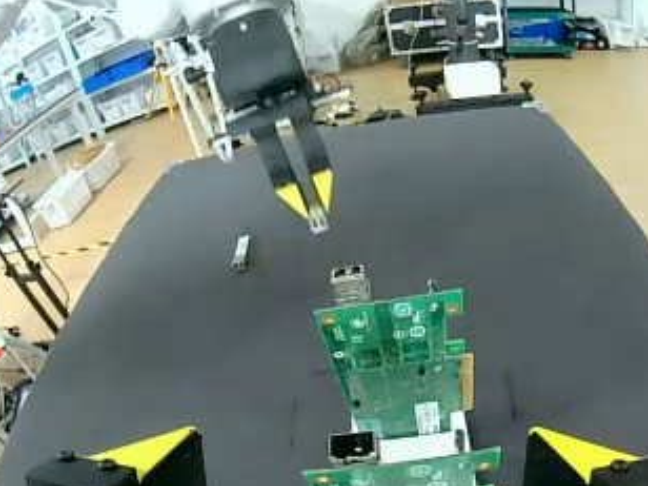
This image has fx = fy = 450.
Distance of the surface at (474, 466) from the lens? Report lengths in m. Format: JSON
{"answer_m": 0.124}
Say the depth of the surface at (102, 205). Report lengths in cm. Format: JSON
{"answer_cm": 277.2}
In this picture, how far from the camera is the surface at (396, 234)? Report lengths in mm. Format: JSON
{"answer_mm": 464}
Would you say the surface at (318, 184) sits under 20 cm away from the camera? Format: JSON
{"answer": false}
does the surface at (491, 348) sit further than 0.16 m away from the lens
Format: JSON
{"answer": true}
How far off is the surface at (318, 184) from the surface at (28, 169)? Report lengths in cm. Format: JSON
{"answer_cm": 522.4}
